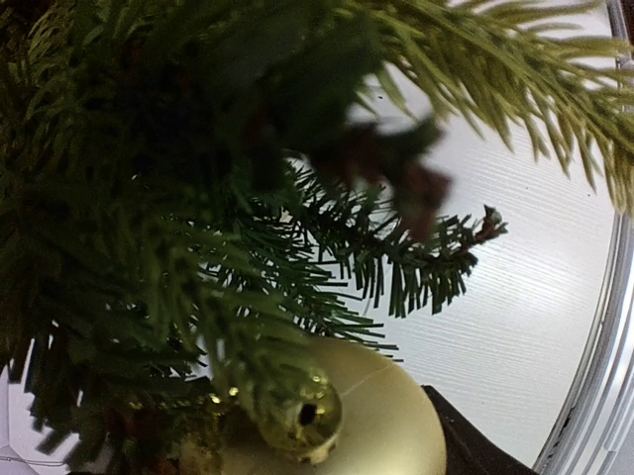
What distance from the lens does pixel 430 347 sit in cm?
28.7

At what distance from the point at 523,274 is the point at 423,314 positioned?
0.362 feet

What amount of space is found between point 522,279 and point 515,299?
0.021 meters

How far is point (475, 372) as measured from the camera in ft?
0.914

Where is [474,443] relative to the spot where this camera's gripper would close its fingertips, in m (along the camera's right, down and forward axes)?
(0.040, -0.002, -0.031)

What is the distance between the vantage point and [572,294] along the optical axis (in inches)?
10.70

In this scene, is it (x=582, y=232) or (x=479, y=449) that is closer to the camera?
(x=479, y=449)

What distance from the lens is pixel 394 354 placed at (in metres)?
0.291

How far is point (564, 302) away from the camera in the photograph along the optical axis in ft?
0.893

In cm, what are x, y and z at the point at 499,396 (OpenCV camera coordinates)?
(19.2, 16.4, 27.2)

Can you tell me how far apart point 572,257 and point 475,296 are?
122 millimetres

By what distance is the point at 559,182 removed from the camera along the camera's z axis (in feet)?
0.932

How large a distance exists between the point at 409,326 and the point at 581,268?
0.662 feet

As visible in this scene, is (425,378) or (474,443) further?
(425,378)

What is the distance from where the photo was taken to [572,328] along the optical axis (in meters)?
0.268

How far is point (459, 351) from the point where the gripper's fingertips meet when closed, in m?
0.246

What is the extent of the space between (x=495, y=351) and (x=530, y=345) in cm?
4.1

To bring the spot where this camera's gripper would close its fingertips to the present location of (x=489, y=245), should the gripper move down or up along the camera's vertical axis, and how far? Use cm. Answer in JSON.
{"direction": "up", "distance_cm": 4.0}

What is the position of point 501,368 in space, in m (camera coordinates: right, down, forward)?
(0.191, 0.134, 0.275)

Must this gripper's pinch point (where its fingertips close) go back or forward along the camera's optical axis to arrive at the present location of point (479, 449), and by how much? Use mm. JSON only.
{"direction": "back", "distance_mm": 33}

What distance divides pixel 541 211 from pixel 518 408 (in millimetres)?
204

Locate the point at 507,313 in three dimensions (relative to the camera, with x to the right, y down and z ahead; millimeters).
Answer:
(193, 78, 280)

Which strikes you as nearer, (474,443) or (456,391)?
(474,443)

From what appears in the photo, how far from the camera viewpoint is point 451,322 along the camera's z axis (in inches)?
11.31

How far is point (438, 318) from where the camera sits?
28.9 cm
